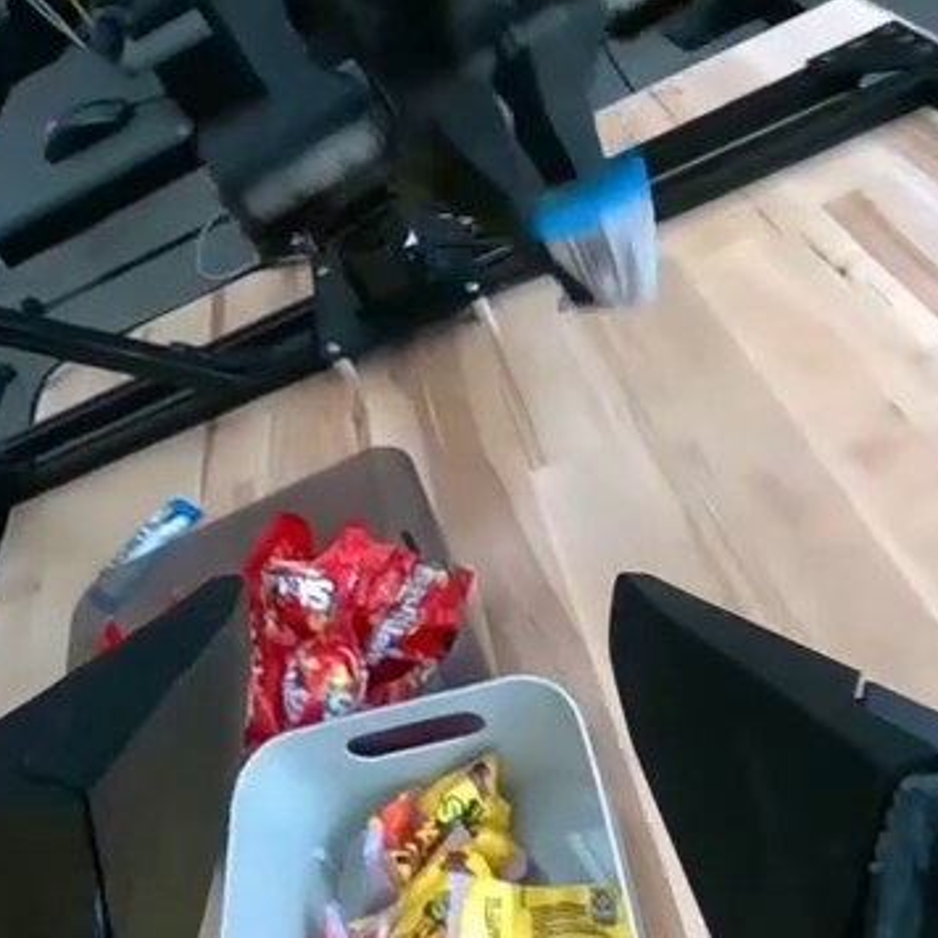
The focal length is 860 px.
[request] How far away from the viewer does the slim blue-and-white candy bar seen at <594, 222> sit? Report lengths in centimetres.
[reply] Around 23.4 centimetres.
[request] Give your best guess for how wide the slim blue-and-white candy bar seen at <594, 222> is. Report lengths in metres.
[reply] I'd put it at 0.031 metres.
